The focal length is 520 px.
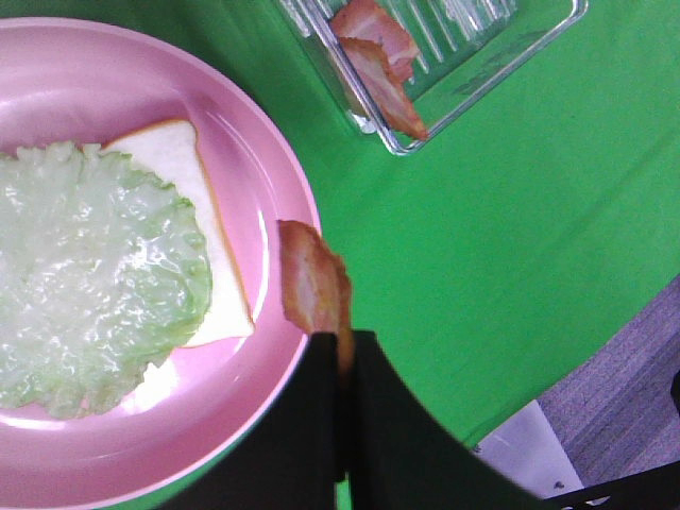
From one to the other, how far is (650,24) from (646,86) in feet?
0.134

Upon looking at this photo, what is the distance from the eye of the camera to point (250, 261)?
262mm

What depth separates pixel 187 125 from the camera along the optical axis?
233 mm

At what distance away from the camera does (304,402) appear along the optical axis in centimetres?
8.7

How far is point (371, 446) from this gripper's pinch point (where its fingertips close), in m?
0.047

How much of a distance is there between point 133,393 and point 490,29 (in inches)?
11.04

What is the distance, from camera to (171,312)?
9.39 inches

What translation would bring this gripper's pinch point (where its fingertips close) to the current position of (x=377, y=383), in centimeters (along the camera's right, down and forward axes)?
(0.7, -0.5, -2.9)

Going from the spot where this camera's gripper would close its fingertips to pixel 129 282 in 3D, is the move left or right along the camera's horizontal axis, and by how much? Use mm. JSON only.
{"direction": "left", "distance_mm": 91}

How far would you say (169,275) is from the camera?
23.5 cm

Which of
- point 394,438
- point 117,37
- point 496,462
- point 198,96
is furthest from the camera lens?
point 496,462

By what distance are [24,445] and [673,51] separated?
0.456m

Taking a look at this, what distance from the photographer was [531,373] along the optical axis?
368 mm

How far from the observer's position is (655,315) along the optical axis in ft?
5.084

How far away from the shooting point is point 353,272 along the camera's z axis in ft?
0.989

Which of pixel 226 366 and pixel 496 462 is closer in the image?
pixel 226 366

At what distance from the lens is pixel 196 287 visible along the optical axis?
24.0 cm

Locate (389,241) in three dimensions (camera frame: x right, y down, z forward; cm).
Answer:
(3.0, 0.6, 30.7)

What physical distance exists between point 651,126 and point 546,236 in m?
0.115

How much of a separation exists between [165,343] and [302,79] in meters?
0.147

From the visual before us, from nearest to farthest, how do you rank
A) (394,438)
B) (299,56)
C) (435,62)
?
(394,438)
(299,56)
(435,62)

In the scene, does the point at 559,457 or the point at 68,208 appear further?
the point at 559,457

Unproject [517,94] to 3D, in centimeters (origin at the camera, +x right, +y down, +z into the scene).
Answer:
(11.1, -8.5, 32.6)

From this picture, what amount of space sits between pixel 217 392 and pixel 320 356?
183 mm

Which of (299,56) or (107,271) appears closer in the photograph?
(107,271)

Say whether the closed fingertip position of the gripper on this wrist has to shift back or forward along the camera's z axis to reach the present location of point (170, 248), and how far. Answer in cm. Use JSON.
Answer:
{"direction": "forward", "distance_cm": 11.1}

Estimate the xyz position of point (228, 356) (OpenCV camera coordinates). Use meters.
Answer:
(-0.056, 0.065, 0.273)
